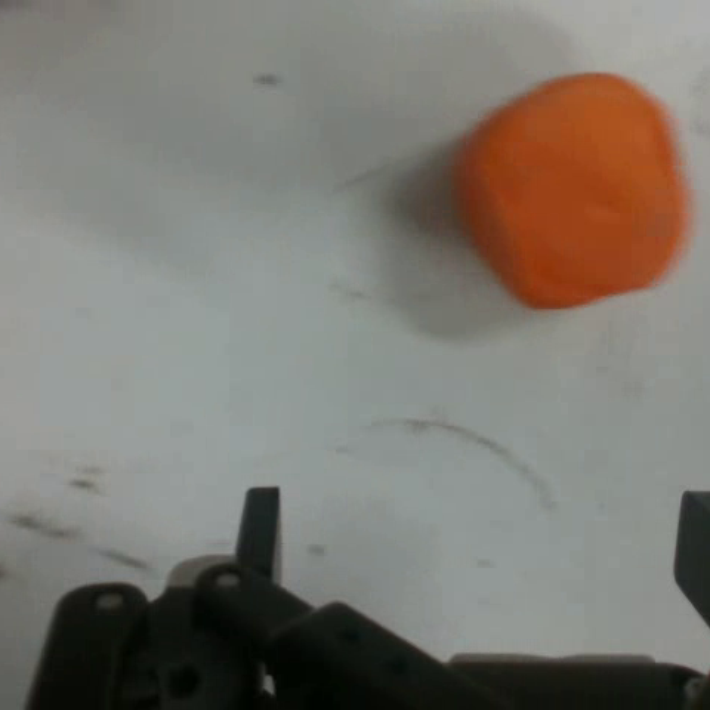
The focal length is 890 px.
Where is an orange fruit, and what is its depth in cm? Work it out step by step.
Location: (576, 185)
Opposite edges: (542, 85), (601, 299)
Span in pixels = √((601 - 542)² + (299 - 85)²) = 222 px
Physical span ≈ 6.1 cm
Distance from the camera = focal length · physical span / span in pixels = 890 · 6.1 / 222 = 24.5 cm
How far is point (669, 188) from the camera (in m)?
0.242
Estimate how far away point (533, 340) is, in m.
0.299
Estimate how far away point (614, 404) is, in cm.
30.4
